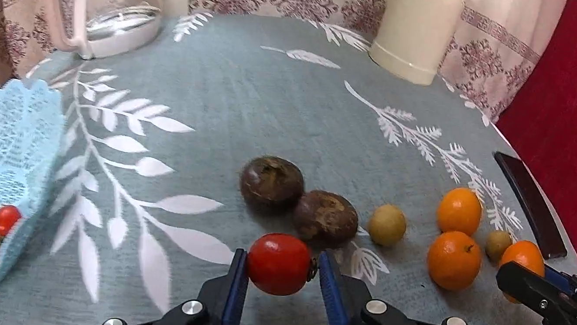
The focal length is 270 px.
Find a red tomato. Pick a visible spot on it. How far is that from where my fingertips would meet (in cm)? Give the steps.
Where the fingertips would meet: at (281, 260), depth ≈ 13.1 cm
Red tomato: at (278, 259), depth ≈ 10.8 cm
Ahead = object depth − fingertip depth = 10.8 − 13.1 = -2.3 cm
Right of the fingertips ≈ -0.1 cm
Down from the fingertips ≈ -0.6 cm
Straight-line distance = √(ahead² + right² + down²) = √((-2.3)² + (-0.1)² + (-0.6)²) = 2.4 cm
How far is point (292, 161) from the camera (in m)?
0.206
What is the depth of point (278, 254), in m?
0.109
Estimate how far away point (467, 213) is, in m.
0.164
